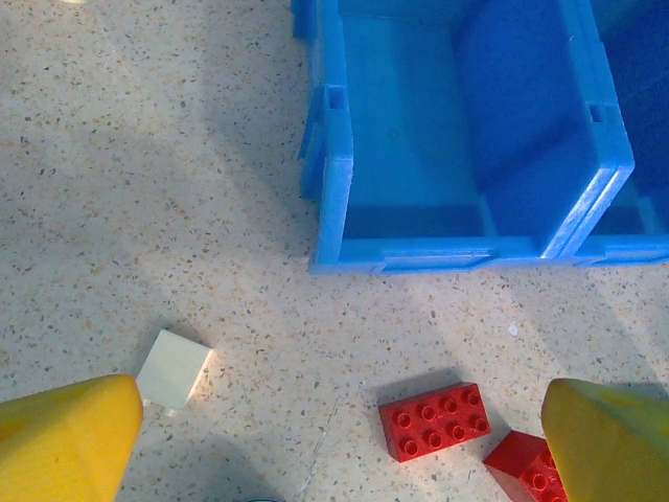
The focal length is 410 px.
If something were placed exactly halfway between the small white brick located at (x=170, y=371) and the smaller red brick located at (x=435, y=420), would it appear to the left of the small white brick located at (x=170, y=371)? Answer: No.
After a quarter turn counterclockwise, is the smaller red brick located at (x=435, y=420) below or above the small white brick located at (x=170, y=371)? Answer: Above.
